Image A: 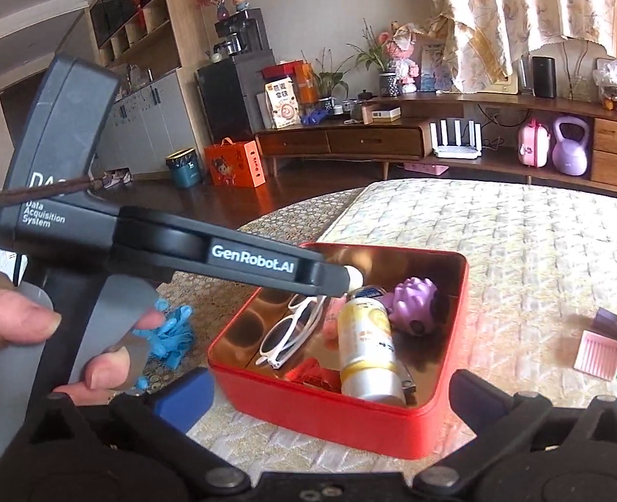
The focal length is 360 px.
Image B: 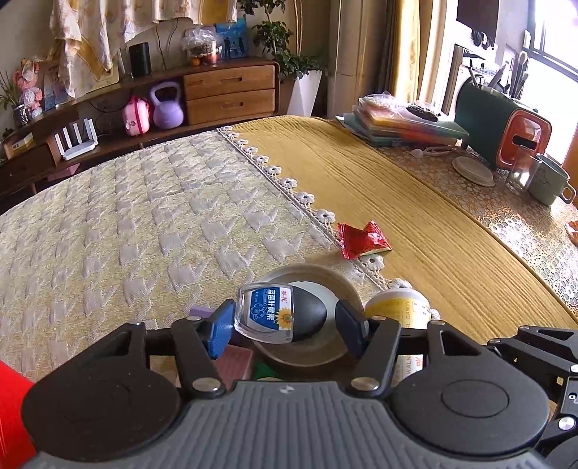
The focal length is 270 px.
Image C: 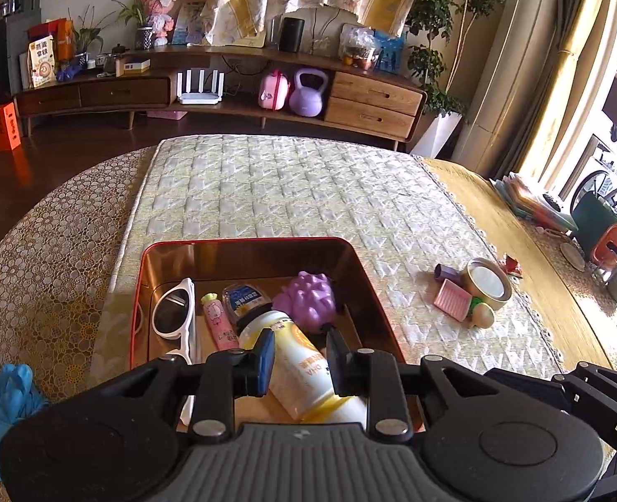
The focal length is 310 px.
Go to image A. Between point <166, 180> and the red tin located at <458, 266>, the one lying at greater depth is point <166, 180>.
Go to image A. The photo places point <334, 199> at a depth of 674 mm.
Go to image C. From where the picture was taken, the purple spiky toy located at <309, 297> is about 241 mm away.
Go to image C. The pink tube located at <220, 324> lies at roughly 237 mm from the camera.
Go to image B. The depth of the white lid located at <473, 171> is 360 mm.
